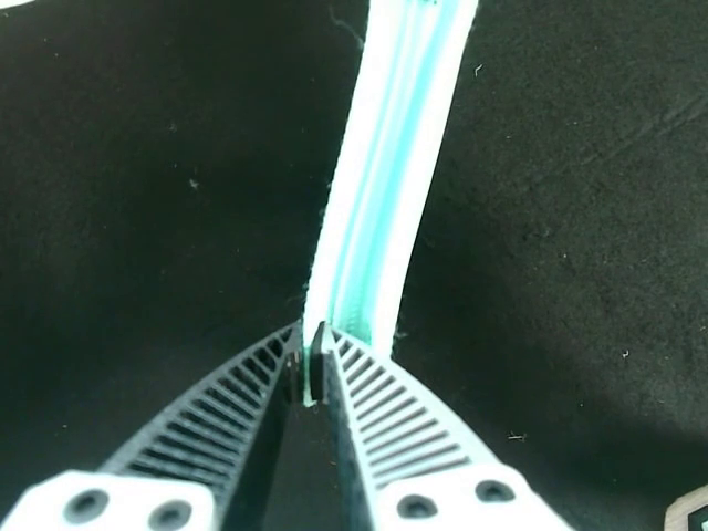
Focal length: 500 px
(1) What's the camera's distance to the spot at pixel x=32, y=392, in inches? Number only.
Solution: 10.8
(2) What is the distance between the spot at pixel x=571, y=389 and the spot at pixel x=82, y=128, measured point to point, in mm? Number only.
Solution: 291
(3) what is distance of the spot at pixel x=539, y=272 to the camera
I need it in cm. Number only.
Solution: 26.1
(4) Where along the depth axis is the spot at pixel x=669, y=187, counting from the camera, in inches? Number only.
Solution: 10.2
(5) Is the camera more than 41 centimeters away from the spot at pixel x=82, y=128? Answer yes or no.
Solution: no
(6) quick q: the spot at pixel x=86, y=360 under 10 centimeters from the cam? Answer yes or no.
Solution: no
